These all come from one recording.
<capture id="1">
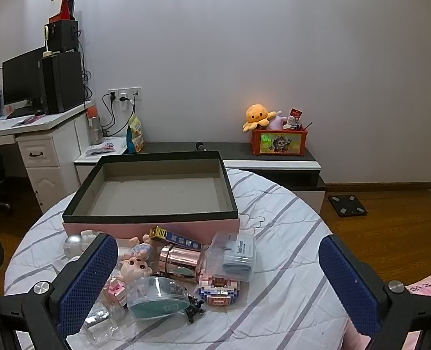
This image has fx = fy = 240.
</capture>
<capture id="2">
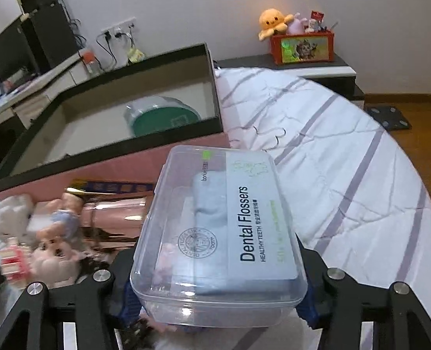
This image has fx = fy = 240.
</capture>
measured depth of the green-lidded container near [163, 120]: 20 centimetres.
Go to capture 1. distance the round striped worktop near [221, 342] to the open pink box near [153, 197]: 31 centimetres.
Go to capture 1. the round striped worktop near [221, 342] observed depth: 22 centimetres.
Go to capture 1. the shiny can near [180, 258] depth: 29 centimetres.
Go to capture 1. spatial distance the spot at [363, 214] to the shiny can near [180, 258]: 166 centimetres.
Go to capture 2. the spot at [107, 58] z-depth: 130 centimetres.
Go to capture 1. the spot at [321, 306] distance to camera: 25 centimetres.
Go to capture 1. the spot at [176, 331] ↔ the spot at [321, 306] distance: 18 centimetres.
